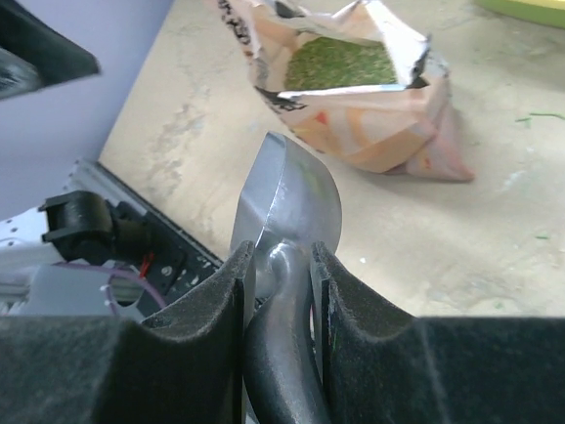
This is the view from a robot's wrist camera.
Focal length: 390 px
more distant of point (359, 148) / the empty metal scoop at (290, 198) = point (359, 148)
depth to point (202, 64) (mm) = 637
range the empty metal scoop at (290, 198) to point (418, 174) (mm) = 263
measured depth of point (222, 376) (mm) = 72
